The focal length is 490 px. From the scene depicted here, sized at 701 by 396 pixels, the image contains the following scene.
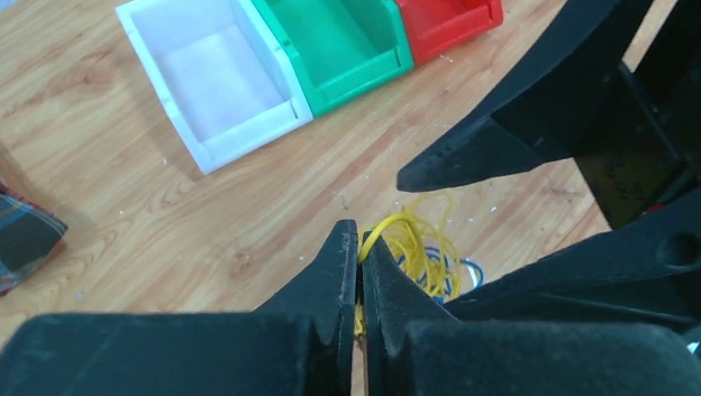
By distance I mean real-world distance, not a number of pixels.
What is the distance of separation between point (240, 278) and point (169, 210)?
102 mm

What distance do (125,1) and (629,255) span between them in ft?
2.01

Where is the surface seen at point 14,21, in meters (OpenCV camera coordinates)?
(-0.391, -0.205, 0.557)

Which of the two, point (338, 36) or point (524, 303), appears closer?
point (524, 303)

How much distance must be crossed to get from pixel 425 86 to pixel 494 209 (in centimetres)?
15.5

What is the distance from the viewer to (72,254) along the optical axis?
465 mm

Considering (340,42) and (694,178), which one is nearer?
(694,178)

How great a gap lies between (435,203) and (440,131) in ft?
0.27

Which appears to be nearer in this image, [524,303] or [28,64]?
[524,303]

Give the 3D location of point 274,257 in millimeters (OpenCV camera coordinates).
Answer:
(-72, 56, 466)

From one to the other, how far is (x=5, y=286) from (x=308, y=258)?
0.824 feet

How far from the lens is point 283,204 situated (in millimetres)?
483

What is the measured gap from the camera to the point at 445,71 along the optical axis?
1.762ft

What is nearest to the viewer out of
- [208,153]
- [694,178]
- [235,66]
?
[694,178]

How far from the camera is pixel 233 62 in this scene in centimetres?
53.8

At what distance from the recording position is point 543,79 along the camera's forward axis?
6.18 inches

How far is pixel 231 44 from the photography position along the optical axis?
0.55 m

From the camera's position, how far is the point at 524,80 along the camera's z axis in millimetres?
162

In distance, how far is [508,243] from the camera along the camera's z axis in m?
0.47

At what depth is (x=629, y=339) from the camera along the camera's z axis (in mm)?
34

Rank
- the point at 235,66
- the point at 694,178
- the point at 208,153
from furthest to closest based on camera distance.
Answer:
the point at 235,66, the point at 208,153, the point at 694,178

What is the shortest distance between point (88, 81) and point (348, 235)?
0.51 meters

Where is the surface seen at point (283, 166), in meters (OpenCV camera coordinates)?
(-0.068, -0.032, 0.497)
